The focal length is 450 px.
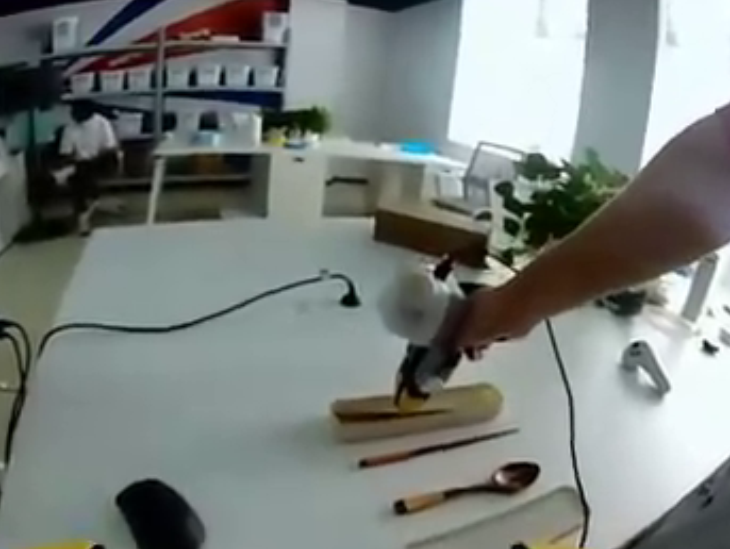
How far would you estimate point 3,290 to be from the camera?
8.272 feet

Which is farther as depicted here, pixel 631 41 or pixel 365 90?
pixel 365 90

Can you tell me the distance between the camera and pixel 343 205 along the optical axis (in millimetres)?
4605

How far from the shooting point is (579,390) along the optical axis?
667 millimetres

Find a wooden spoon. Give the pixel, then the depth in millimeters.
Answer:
[469, 486], 446 millimeters

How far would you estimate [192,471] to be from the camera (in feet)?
1.372

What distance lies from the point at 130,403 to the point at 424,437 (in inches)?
14.79

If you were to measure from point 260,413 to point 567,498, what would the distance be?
389 mm

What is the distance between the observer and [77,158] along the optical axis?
3.520m

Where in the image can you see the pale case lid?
[490,541]

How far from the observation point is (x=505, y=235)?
3.991 feet

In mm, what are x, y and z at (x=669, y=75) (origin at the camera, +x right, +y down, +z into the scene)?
(1939, -1351, 2193)

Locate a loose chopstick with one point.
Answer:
[439,447]

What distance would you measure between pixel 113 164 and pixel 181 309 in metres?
3.894

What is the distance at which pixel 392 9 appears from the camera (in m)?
5.332

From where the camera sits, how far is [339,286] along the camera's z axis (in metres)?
0.924

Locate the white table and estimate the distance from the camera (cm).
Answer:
(235, 360), 62.7 cm

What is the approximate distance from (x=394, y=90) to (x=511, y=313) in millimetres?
5775

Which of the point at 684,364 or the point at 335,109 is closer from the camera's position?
the point at 684,364

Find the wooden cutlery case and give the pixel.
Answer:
[416, 407]

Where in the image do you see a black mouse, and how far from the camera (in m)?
(156, 518), 0.321 m

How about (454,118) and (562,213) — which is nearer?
(562,213)

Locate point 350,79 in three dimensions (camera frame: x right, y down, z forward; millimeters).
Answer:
(-154, -2562, 5525)
